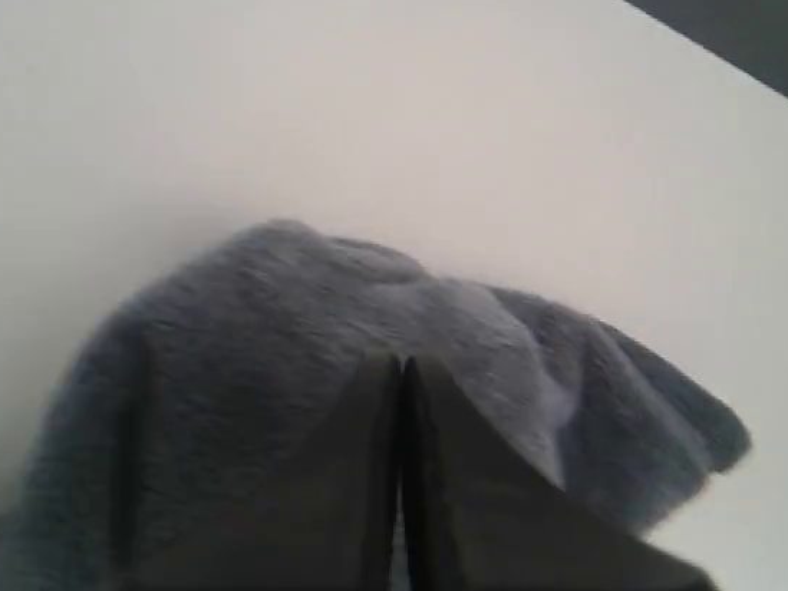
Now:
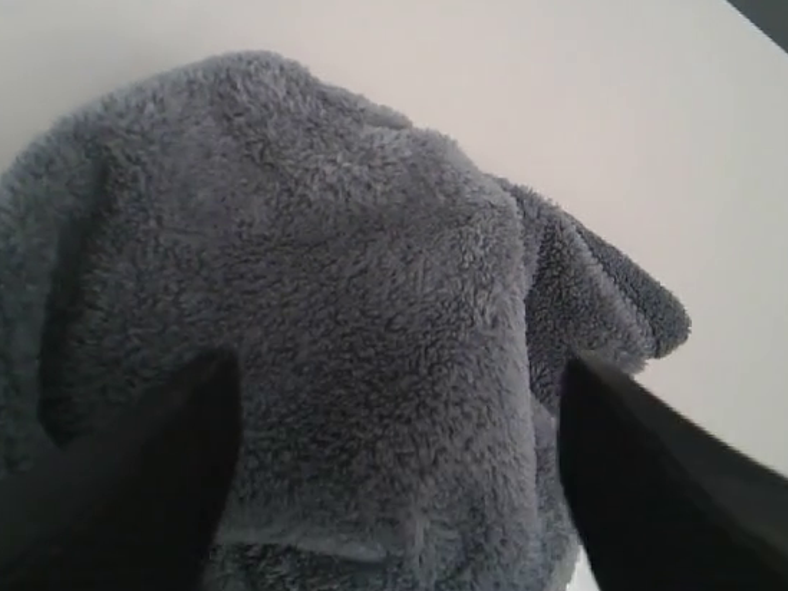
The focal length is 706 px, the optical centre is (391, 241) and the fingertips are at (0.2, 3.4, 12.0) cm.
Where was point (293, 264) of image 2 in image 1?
[325, 429]
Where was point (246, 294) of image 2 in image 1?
[280, 465]
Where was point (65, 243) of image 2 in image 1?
[121, 431]
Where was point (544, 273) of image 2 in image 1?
[589, 390]
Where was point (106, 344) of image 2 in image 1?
[161, 524]
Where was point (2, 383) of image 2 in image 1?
[76, 572]
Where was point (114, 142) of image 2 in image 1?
[150, 335]
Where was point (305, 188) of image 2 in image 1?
[326, 353]
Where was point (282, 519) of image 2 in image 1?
out of view
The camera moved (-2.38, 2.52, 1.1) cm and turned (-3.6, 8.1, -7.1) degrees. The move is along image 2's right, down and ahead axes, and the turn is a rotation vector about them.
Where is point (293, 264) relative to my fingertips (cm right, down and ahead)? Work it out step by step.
Match in image 1: (325, 429)
Lens distortion: small
With the camera's turn undone = (325, 429) rotated by (3.6, -8.1, 7.1) degrees = (204, 371)
Disparity in y = 371 - 264 = 107 px
Pixels from centre = 371 - 241 = 130 px
Depth = (focal length · move down - pixels from centre · move ahead) / disparity = (706 · 2.52 - 130 · 1.1) / 107 = (1779.12 - 143) / 107 = 1636.12 / 107 = 15.3 cm
Right of the camera = (x - centre x) · depth / focal length = (293 - 391) · 15.3 / 706 = -2.1 cm
Down from the camera = (y - centre y) · depth / focal length = (264 - 241) · 15.3 / 706 = 0.5 cm
From the fingertips = (right, down, depth) - fingertips = (-2.1, 0.5, 15.3) - (0.2, 3.4, 12.0) = (-2.3, -2.9, 3.3) cm
Between the fingers? no
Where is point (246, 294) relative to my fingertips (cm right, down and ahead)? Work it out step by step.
Match in image 1: (280, 465)
Lens distortion: small
With the camera's turn undone = (280, 465) rotated by (3.6, -8.1, 7.1) degrees = (153, 402)
Disparity in y = 402 - 294 = 108 px
Pixels from centre = 402 - 241 = 161 px
Depth = (focal length · move down - pixels from centre · move ahead) / disparity = (706 · 2.52 - 161 · 1.1) / 108 = (1779.12 - 177.1) / 108 = 1602.02 / 108 = 14.8 cm
Right of the camera = (x - centre x) · depth / focal length = (246 - 391) · 14.8 / 706 = -3.0 cm
Down from the camera = (y - centre y) · depth / focal length = (294 - 241) · 14.8 / 706 = 1.1 cm
From the fingertips = (right, down, depth) - fingertips = (-3.0, 1.1, 14.8) - (0.2, 3.4, 12.0) = (-3.2, -2.3, 2.8) cm
Between the fingers? no
